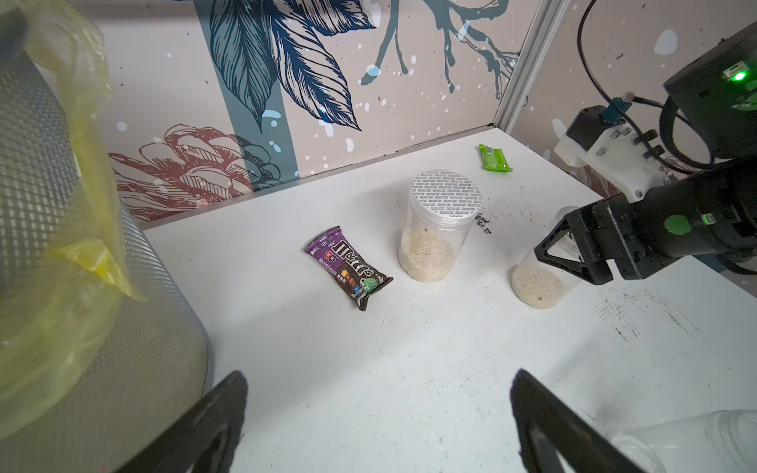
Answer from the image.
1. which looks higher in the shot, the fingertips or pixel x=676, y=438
the fingertips
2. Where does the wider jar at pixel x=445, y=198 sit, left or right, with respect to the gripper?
right
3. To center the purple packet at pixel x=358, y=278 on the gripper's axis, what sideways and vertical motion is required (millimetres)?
left by 22 mm and down by 118 mm
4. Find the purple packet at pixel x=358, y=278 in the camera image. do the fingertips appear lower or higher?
lower
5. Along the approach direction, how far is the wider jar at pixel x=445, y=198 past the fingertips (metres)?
0.225 m
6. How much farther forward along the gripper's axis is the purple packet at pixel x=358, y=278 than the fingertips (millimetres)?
218 mm
